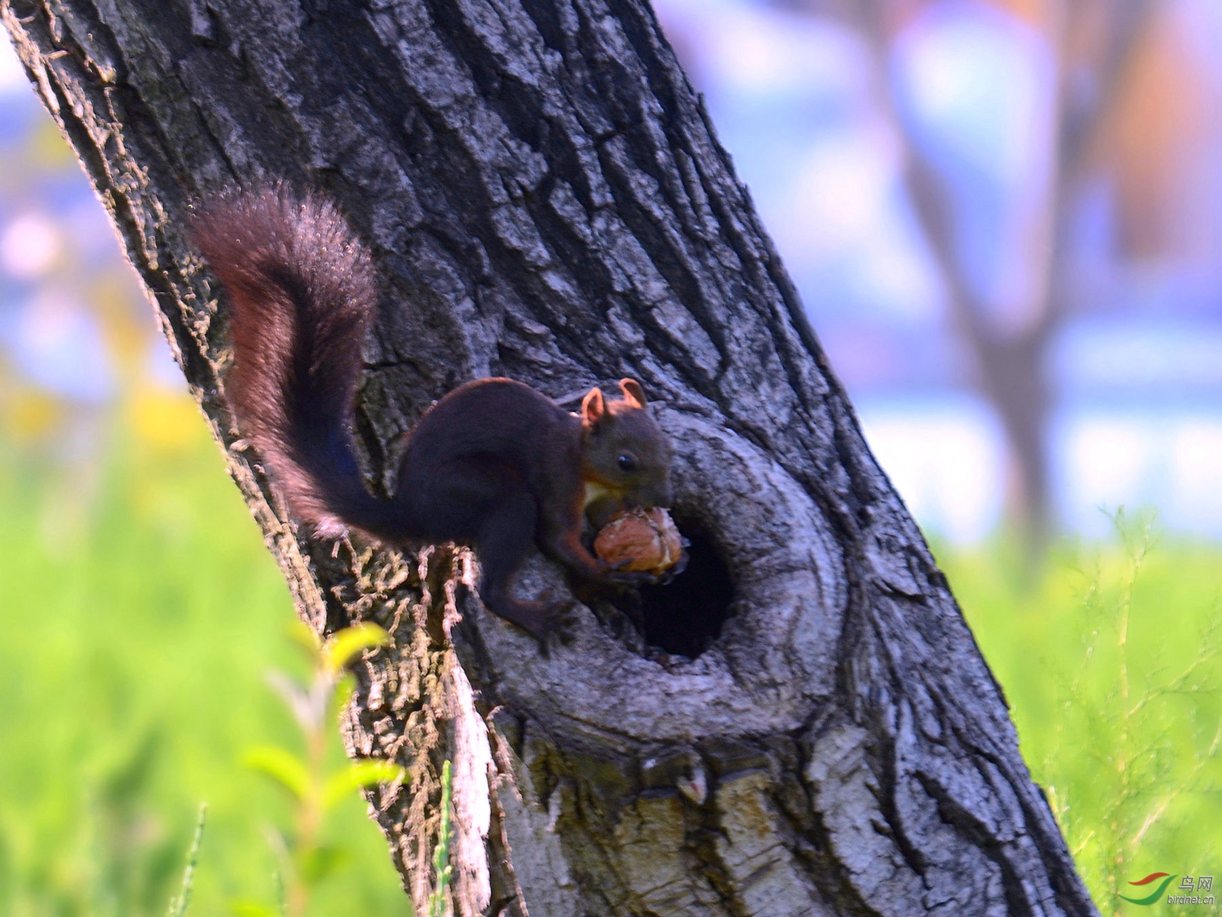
### From this vantage point, how far off is the surface at <578, 199>? Answer in a sentence.
In camera coordinates, the surface at <578, 199> has a depth of 76.8 cm.

### From this vantage point, how far off is the walnut at <639, 541>? Answer in a sentence.
In camera coordinates, the walnut at <639, 541> has a depth of 71.2 cm.

### From this vantage point, how far off is the brown squirrel at <450, 449>? Answer in a sentence.
In camera coordinates, the brown squirrel at <450, 449> has a depth of 69.2 cm.

### From this vantage point, how far off is the surface at <642, 124>? Answer in a sentence.
In camera coordinates, the surface at <642, 124> has a depth of 78.0 cm.

### From this vantage point, how far off is the surface at <809, 632>? Answer in a sentence.
In camera coordinates, the surface at <809, 632> has a depth of 70.9 cm.

### From this vantage point, how far off is the surface at <216, 334>? Answer in a sentence.
In camera coordinates, the surface at <216, 334> has a depth of 77.1 cm.

### Can you estimate how far the walnut at <639, 541> is from the brown squirrel at <450, 449>? Answer in a sentence.
The real-world distance between the brown squirrel at <450, 449> and the walnut at <639, 541> is approximately 9.3 cm.

### Can you measure the surface at <216, 334> to the surface at <578, 199>? Answer in a sentence.
distance from the surface at <216, 334> to the surface at <578, 199> is roughly 18.5 cm

